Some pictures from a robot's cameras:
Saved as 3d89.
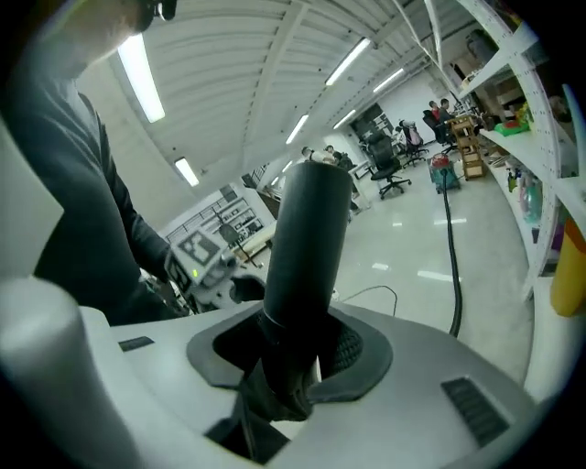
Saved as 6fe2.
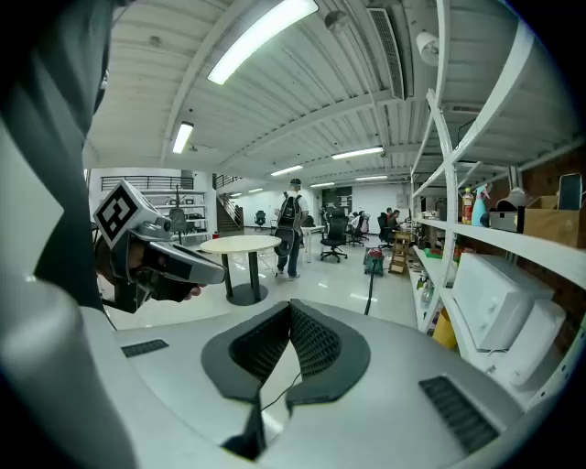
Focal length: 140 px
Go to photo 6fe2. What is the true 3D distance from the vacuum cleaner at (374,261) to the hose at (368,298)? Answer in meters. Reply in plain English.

The segment joining the vacuum cleaner at (374,261) and the hose at (368,298) has a length of 0.86 m.

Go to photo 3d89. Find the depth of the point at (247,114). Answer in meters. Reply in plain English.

From the look of it, the point at (247,114) is 2.33 m from the camera.

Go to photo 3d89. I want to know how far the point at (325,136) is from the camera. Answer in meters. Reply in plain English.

In camera coordinates, the point at (325,136) has a depth of 5.15 m.

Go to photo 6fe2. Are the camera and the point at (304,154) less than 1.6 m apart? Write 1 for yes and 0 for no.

0

